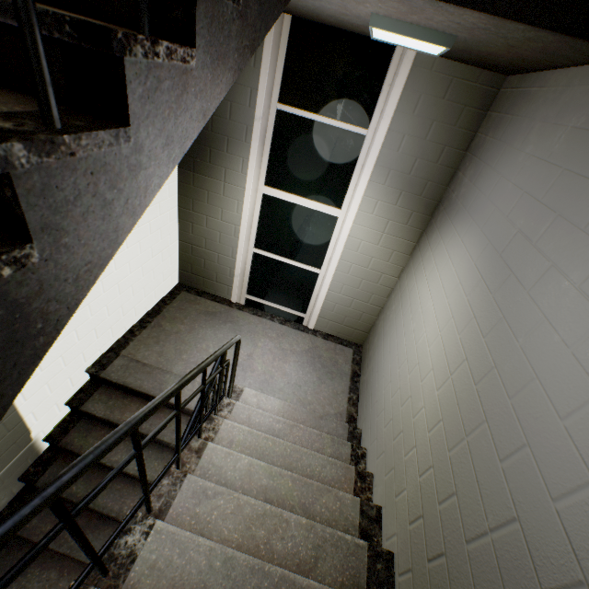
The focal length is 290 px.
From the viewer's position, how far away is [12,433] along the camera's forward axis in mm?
2512

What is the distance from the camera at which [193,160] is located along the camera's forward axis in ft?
11.4

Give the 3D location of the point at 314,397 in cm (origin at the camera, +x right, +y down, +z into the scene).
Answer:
(24, 123, 354)

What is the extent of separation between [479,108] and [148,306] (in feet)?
14.0

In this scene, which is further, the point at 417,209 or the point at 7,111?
the point at 417,209

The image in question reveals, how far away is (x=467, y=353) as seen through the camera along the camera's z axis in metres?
1.71

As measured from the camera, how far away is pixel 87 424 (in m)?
3.06

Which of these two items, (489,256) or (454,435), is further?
(489,256)

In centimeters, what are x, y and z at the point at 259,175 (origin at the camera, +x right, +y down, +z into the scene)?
(-43, -143, 354)

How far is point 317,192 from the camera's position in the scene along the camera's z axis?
11.6 ft

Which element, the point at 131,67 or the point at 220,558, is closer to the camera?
the point at 131,67

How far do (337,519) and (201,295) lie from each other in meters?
3.38

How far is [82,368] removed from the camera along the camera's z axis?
3104 millimetres

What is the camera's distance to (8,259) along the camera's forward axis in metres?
0.53

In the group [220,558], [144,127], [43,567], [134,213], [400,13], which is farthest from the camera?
[43,567]

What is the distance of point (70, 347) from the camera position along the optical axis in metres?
2.84

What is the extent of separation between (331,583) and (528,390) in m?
1.46

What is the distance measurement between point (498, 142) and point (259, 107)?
2.19 m

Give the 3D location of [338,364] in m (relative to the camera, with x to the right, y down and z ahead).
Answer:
(0.60, 0.96, 4.03)

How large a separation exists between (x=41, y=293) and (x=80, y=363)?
9.97 ft

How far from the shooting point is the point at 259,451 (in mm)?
2396

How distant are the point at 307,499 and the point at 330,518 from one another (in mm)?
187

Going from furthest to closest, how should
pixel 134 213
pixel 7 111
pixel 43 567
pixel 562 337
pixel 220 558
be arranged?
pixel 43 567 → pixel 220 558 → pixel 562 337 → pixel 134 213 → pixel 7 111
